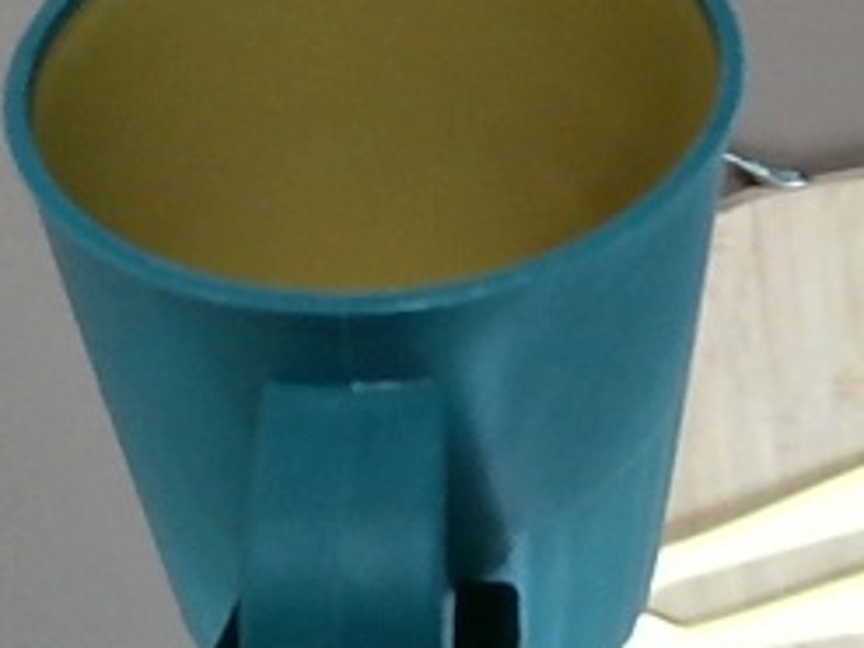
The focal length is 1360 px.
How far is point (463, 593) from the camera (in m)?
0.153
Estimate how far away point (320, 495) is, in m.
0.125
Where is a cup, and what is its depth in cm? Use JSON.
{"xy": [372, 134], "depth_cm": 20.2}
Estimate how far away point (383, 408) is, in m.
0.130
